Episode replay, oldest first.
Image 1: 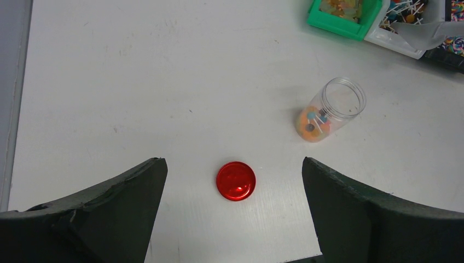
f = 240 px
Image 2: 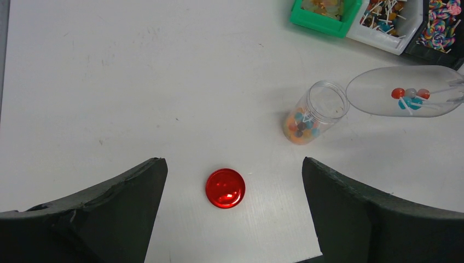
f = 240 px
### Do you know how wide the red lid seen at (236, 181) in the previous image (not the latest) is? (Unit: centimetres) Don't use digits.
seven centimetres

